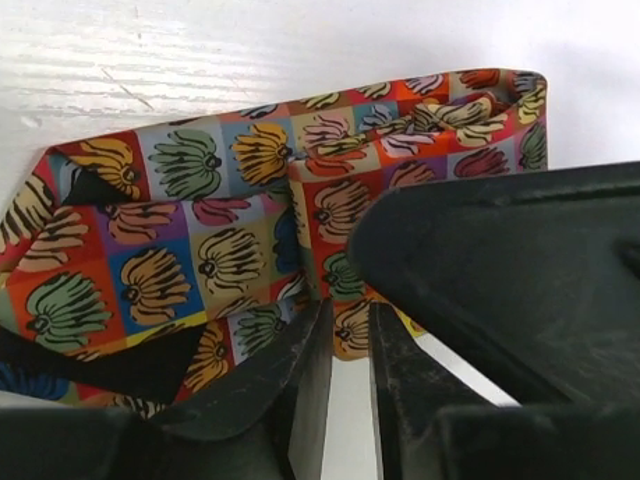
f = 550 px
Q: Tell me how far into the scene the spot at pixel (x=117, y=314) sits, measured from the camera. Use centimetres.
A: The depth is 14.0 centimetres.
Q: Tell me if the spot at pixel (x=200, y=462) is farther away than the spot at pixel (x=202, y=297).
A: Nope.
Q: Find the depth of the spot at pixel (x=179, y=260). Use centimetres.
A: Somewhere near 14.5 centimetres.
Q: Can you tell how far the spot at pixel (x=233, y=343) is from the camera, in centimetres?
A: Roughly 16.3 centimetres.
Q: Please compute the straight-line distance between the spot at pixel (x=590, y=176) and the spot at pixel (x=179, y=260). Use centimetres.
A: 10.5 centimetres
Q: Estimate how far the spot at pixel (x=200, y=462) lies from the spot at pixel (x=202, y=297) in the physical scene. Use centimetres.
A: 10.7 centimetres
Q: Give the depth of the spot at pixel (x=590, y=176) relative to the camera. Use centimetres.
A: Depth: 7.1 centimetres.
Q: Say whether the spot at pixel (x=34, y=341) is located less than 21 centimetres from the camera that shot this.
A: Yep.
